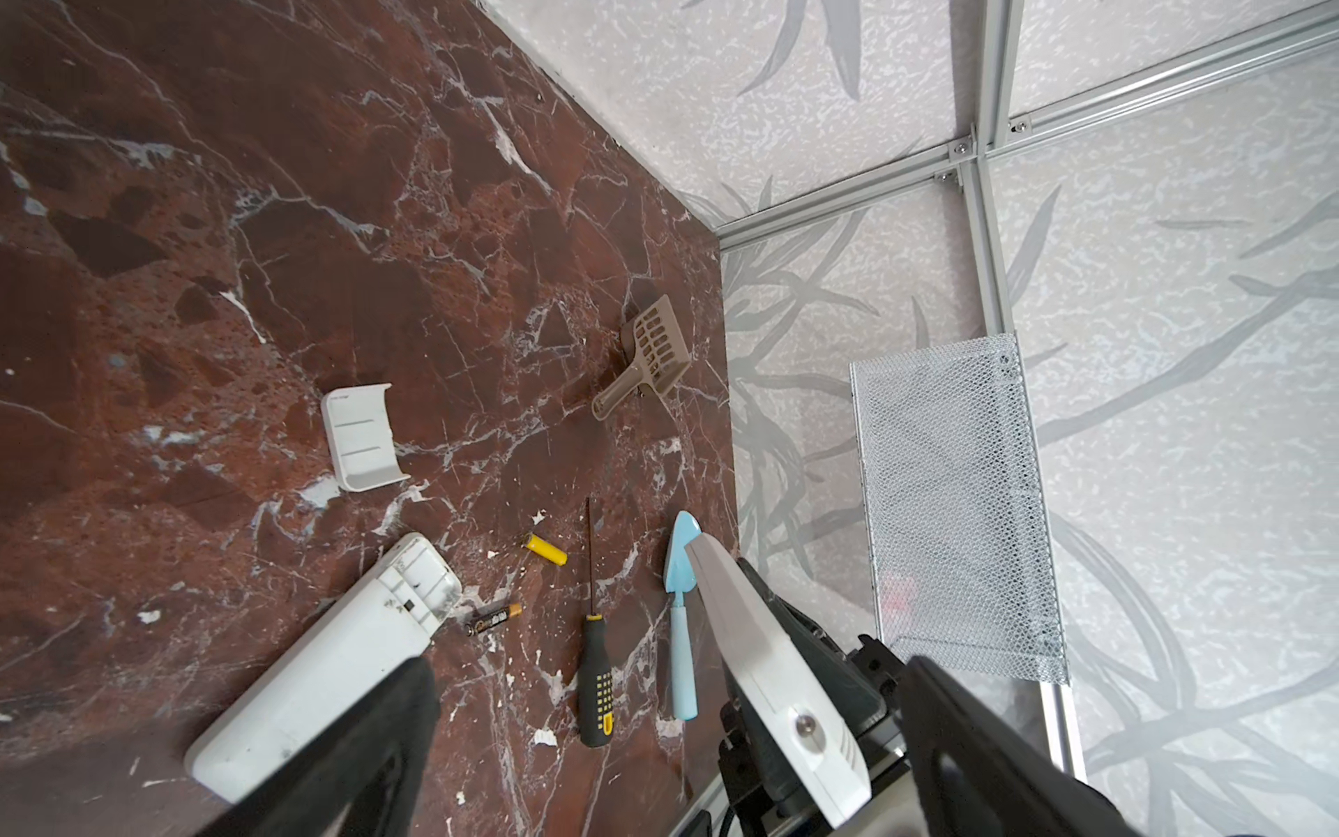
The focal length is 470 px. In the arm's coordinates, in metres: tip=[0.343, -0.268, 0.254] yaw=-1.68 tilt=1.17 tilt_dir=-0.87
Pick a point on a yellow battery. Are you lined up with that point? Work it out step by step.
Yellow battery: pixel (537, 545)
Spot straight below the gripper: (205, 617)
Gap right in the picture: about 0.189 m
Gap up in the picture: about 0.033 m
Picture right, in the arm's axes = (cos(yaw), sin(yaw)) = (cos(-1.68), sin(-1.68)) = (-0.109, -0.994)
Picture up, in the arm's axes = (-sin(yaw), cos(yaw)) = (0.994, -0.109)
Move = gap right * picture right + gap up * picture up = 0.189 * (-0.109, -0.994) + 0.033 * (0.994, -0.109) = (0.012, -0.191) m
Goal = tip + move = (0.343, -0.268) + (0.012, -0.191) = (0.355, -0.459) m
Distance to move = sqrt(0.012^2 + (-0.191)^2) = 0.191 m
Lined up (within 0.02 m)? 0.191 >= 0.02, so no
